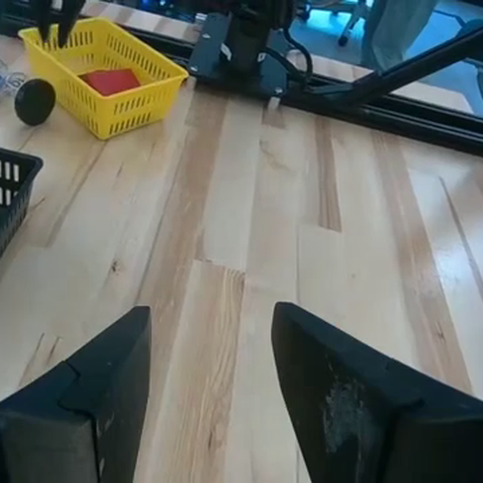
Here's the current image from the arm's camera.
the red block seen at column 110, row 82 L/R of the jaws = left
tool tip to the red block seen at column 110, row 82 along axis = 40.3 cm
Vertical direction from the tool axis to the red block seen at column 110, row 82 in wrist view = up
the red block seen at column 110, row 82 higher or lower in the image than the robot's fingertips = higher
